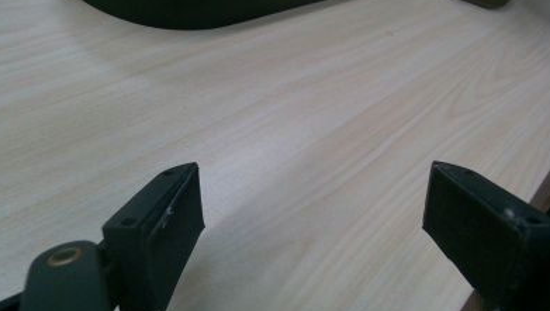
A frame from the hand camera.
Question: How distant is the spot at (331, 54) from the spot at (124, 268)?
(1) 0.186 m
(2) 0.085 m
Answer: 1

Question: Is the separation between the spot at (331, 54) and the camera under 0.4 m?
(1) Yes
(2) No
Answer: 1

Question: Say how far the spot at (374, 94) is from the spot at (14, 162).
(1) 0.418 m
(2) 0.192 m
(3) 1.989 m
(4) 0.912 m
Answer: 2

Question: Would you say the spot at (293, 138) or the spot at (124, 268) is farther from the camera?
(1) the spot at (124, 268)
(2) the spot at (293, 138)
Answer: 2

